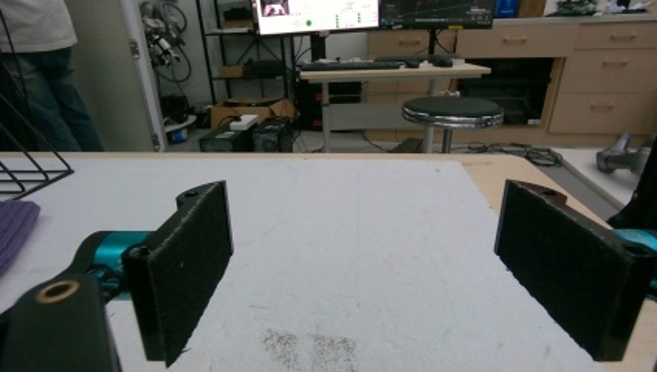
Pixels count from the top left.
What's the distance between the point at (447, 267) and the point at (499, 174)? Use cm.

They're about 25.1 centimetres apart.

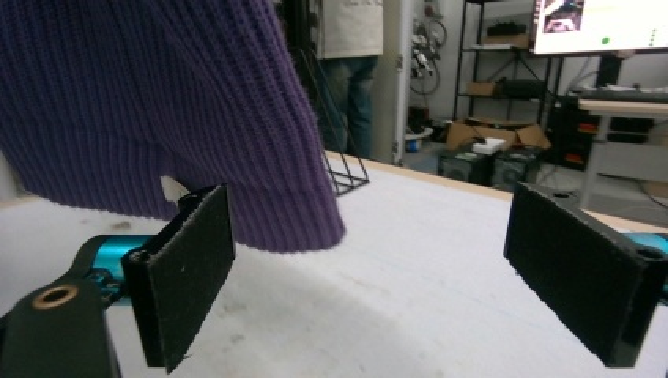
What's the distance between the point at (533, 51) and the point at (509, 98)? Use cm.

They're about 136.9 centimetres apart.

